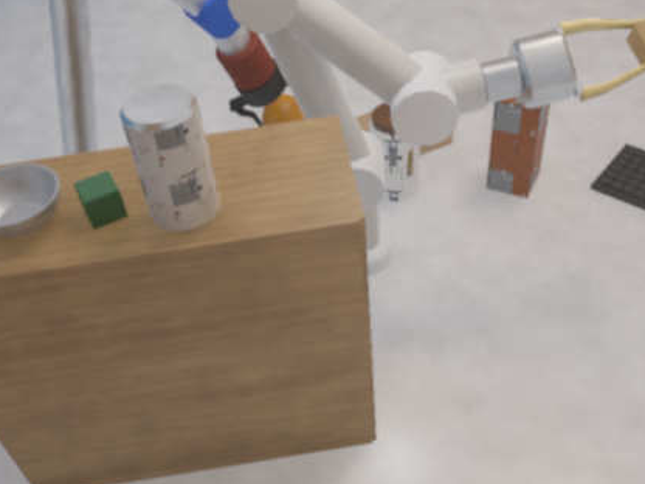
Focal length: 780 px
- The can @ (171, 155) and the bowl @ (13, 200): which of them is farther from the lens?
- the bowl
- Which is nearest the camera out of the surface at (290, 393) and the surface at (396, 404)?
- the surface at (290, 393)
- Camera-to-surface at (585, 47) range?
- about 159.1 cm
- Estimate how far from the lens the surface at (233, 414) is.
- about 89.3 cm
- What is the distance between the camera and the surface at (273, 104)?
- about 126.5 cm
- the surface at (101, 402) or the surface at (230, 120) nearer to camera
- the surface at (101, 402)
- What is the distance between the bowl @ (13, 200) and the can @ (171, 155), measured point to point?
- about 20.9 cm
